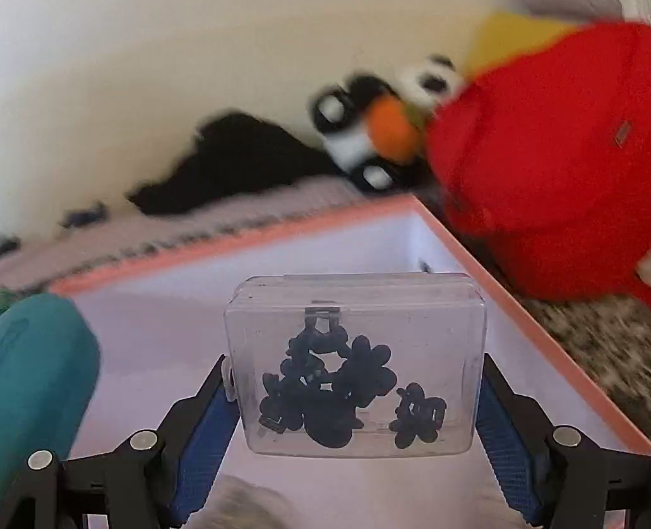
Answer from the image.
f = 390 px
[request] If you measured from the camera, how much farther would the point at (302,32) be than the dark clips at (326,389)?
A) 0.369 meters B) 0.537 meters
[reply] B) 0.537 meters
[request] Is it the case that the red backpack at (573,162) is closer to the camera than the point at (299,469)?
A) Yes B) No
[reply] B) No
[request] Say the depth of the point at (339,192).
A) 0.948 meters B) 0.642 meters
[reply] B) 0.642 meters
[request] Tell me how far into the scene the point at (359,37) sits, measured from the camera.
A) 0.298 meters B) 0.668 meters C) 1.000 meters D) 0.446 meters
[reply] B) 0.668 meters
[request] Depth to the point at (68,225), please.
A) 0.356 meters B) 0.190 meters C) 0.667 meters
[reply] C) 0.667 meters
